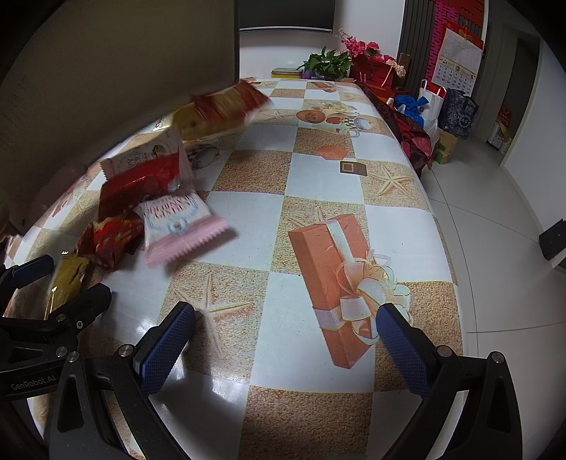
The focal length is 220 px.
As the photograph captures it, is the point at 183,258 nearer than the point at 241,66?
Yes

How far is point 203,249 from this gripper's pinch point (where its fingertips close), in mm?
64

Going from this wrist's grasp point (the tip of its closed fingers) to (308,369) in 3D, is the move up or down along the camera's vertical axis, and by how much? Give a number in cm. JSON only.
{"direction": "down", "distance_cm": 2.7}

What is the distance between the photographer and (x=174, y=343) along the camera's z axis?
8.1cm

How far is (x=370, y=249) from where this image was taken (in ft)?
0.45

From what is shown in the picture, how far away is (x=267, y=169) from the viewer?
18.6 cm

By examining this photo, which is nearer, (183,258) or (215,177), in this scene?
(183,258)

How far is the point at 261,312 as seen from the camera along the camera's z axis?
0.11 meters

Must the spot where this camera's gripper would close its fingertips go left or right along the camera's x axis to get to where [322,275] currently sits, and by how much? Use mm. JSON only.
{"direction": "right", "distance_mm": 21}

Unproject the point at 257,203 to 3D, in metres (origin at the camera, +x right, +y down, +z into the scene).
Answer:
(-0.021, -0.029, 0.161)

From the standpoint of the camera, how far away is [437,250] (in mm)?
134

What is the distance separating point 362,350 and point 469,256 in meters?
1.11

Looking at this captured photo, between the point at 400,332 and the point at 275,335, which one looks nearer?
the point at 400,332

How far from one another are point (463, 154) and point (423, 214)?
7.208ft

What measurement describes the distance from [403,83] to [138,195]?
160.8 cm

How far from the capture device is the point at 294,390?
88 mm

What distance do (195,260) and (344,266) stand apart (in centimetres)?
9.4

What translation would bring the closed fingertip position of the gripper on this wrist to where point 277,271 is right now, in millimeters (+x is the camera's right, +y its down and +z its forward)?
(-6, -19, -1)

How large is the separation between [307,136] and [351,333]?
0.21 meters

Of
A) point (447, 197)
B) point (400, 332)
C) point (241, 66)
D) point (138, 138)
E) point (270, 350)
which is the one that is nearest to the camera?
point (400, 332)

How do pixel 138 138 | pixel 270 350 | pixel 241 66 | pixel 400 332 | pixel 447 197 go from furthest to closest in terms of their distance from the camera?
pixel 241 66 > pixel 447 197 > pixel 138 138 > pixel 270 350 > pixel 400 332

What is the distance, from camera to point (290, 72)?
0.99 metres

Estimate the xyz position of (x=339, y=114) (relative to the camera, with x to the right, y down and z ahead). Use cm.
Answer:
(7.7, -18.2, 26.8)

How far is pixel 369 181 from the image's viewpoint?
0.585 ft

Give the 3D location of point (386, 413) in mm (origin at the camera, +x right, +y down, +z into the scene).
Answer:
(52, 87, 77)

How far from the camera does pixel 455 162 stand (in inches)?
51.82

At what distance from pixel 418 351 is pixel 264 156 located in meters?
0.20
